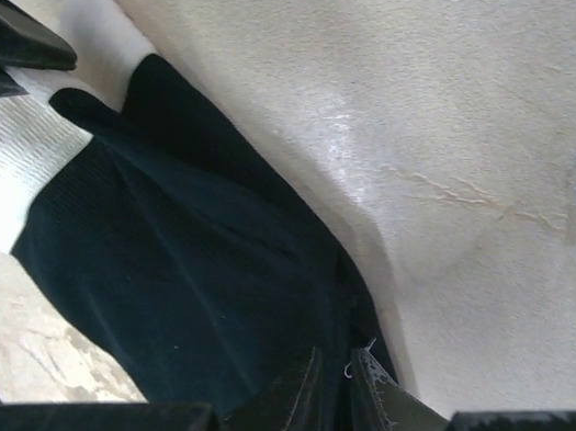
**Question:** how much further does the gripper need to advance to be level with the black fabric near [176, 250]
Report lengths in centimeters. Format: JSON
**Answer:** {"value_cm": 4.9}

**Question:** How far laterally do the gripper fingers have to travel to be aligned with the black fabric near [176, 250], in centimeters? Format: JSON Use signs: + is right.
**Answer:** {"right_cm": -6.1}

